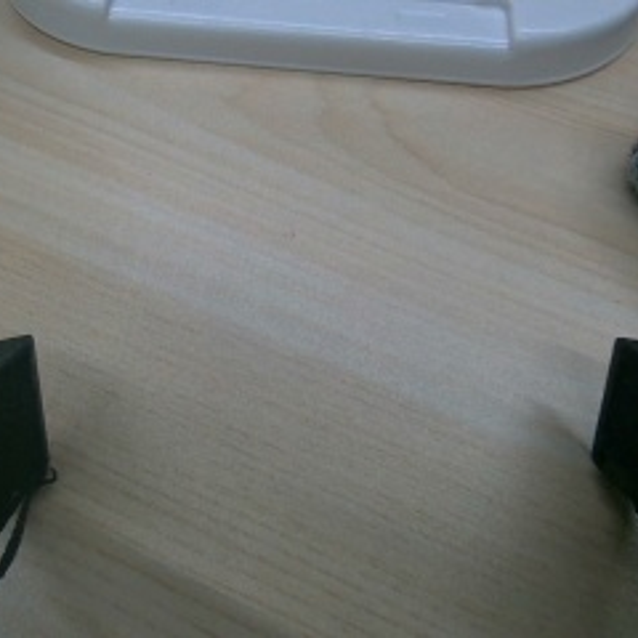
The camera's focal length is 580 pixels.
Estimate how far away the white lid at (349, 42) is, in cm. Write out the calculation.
Physical span: about 13.4 cm
Edge pixels: (73, 42), (628, 42)
Span in the image = 628 - 73 = 555 px
Distance = focal length * physical span / span in the image = 580 * 13.4 / 555 = 14.0 cm
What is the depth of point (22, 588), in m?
0.089
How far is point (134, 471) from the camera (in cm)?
9.7
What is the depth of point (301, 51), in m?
0.136
